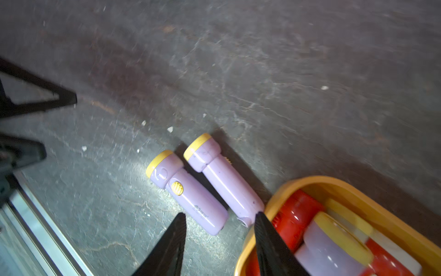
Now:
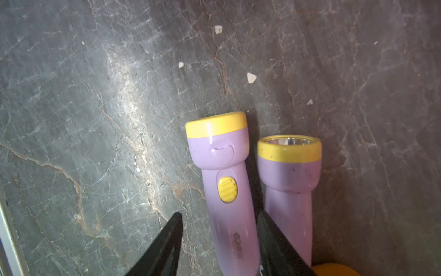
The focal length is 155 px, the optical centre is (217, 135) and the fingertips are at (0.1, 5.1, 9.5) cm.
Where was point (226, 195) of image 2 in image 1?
[177, 191]
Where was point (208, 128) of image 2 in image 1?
[153, 167]
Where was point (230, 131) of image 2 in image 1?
[159, 162]
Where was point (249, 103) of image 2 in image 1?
[177, 140]
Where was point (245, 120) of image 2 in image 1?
[167, 152]
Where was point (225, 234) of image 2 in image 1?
[191, 210]
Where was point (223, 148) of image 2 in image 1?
[161, 171]
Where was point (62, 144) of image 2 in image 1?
[110, 229]
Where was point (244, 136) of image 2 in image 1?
[171, 159]
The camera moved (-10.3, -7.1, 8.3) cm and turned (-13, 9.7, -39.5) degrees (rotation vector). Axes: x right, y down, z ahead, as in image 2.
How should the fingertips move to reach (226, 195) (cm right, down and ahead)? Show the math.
Match in image 1: (177, 191)
Lens distortion: small
Corrected for the turn = (177, 191) rotated by (13, -9.7, 39.5) degrees = (135, 111)
Parallax in x = 135 - 226 = -91 px
Pixels from centre = 135 - 217 = -82 px
Depth = (focal length * move right - pixels from centre * move ahead) / parallax = (155 * (-10.3) - (-82) * 8.3) / (-91) = (-1596.5 - (-680.6)) / (-91) = -915.9 / (-91) = 10.1 cm
Right of the camera ≈ 0.6 cm
Down from the camera ≈ 3.6 cm
Offset = (right, down, depth) - fingertips = (0.6, 3.6, 10.1) - (0.1, 5.1, 9.5) = (0.5, -1.5, 0.6) cm
If I closed now, would that point be between the fingertips? maybe
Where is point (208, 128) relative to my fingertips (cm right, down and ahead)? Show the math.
Match in image 1: (153, 167)
Lens distortion: small
Corrected for the turn = (153, 167) rotated by (13, -9.7, 39.5) degrees = (126, 73)
Parallax in x = 126 - 208 = -82 px
Pixels from centre = 126 - 217 = -91 px
Depth = (focal length * move right - pixels from centre * move ahead) / parallax = (155 * (-10.3) - (-91) * 8.3) / (-82) = (-1596.5 - (-755.3)) / (-82) = -841.2 / (-82) = 10.3 cm
Right of the camera = (x - centre x) * depth / focal length = (208 - 217) * 10.3 / 155 = -0.6 cm
Down from the camera = (y - centre y) * depth / focal length = (128 - 135) * 10.3 / 155 = -0.5 cm
Offset = (right, down, depth) - fingertips = (-0.6, -0.5, 10.3) - (0.1, 5.1, 9.5) = (-0.7, -5.6, 0.8) cm
If I closed now, would that point be between the fingertips? no
